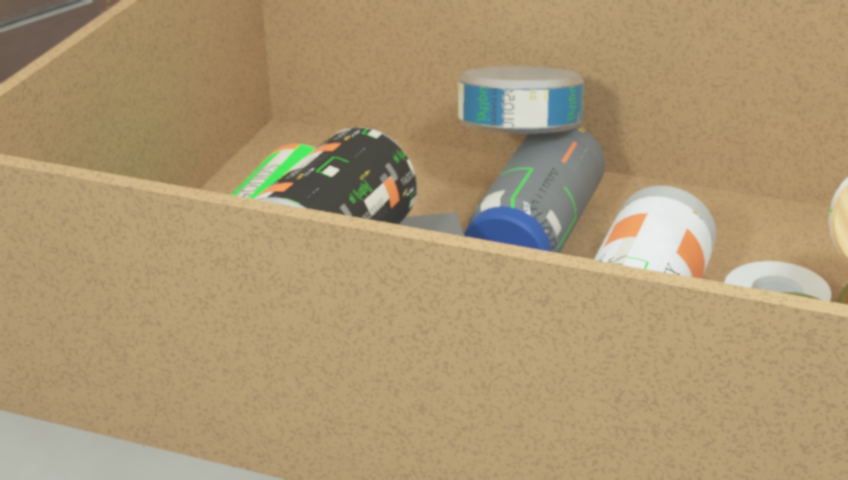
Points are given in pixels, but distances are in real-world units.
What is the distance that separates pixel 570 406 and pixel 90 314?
269 mm

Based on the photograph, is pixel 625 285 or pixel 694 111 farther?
pixel 694 111

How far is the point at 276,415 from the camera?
0.780 metres

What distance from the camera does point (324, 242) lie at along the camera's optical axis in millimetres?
709

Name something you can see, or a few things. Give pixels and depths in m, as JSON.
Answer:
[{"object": "jar", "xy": [540, 191], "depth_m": 0.943}]

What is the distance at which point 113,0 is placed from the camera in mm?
3344

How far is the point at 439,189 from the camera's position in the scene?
3.507ft

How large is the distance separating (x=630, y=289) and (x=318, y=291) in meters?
0.160

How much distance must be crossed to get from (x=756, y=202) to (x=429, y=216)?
270mm

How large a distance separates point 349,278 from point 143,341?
141 millimetres

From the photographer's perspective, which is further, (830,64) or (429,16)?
(429,16)

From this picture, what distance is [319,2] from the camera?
3.619 feet

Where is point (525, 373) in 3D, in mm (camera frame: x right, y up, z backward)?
(49, -64, -704)

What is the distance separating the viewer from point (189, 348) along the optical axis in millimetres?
778

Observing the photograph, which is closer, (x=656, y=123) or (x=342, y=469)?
(x=342, y=469)

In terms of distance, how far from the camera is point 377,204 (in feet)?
2.688

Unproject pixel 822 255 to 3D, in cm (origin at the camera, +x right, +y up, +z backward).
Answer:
(26.7, -1.0, -98.0)

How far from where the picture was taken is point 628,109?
1.054m
